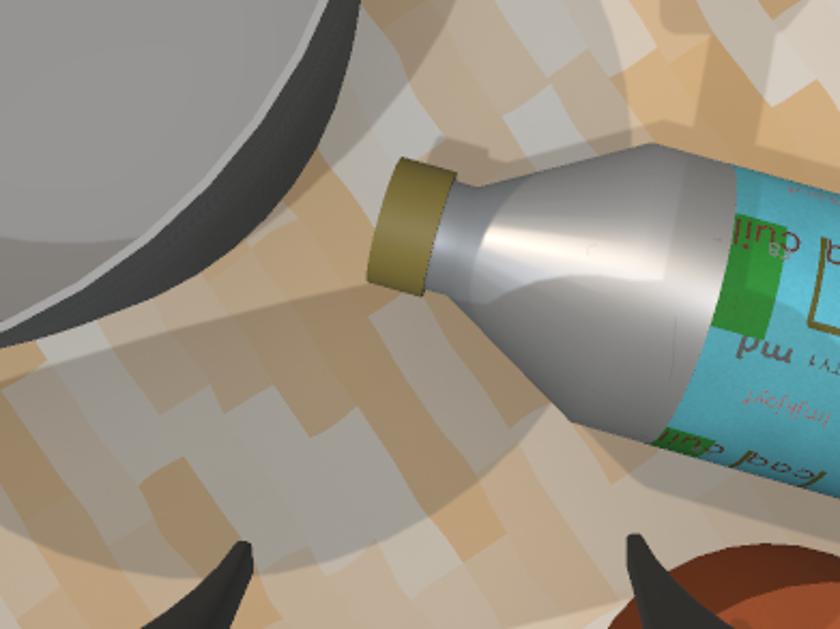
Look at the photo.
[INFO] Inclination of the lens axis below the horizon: 86°
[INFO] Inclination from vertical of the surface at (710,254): 77°
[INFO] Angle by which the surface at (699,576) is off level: 90°
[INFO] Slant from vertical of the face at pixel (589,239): 59°
